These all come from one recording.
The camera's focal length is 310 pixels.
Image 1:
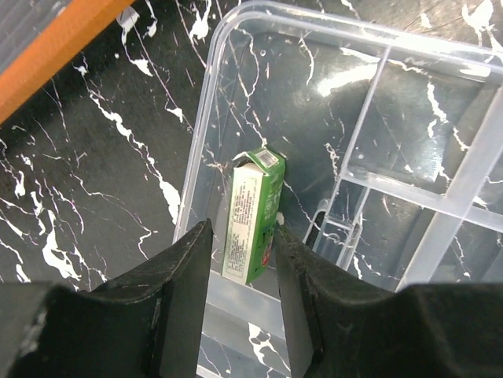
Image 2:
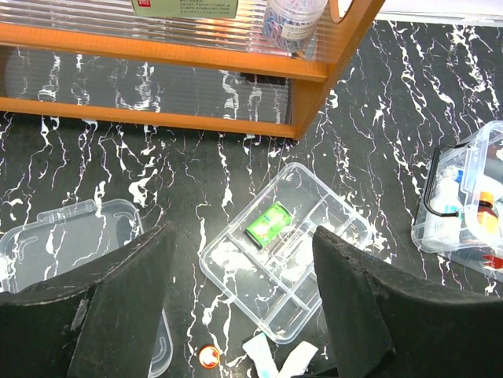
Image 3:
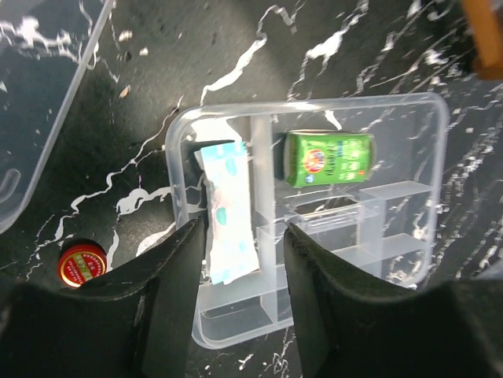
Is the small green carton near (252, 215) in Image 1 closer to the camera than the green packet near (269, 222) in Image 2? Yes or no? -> Yes.
